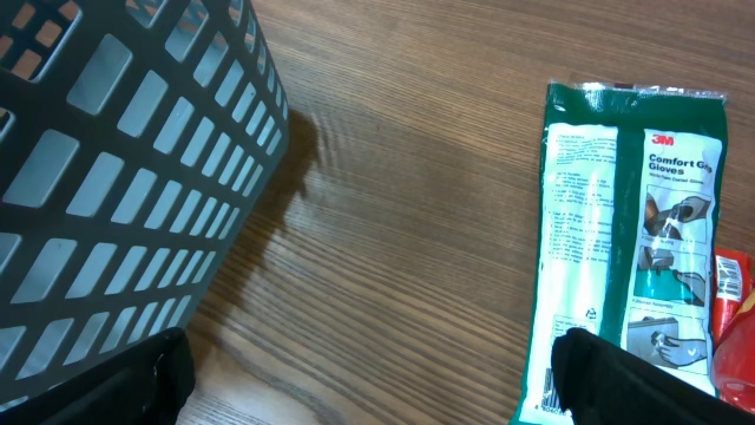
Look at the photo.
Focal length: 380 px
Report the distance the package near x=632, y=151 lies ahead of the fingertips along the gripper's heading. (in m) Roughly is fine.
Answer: The package near x=632, y=151 is 0.22 metres ahead.
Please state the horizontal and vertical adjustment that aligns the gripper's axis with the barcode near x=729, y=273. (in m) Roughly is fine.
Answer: It's 0.26 metres right and 0.09 metres down in the gripper's frame.
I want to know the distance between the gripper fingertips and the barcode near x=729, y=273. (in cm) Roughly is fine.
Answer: Approximately 32 centimetres.
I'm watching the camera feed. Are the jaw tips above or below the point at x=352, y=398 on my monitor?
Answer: The jaw tips appear above the point at x=352, y=398 in the frame.
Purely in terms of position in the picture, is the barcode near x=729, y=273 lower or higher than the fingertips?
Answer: The barcode near x=729, y=273 is higher in the picture.
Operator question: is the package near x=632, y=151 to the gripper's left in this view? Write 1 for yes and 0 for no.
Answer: 0
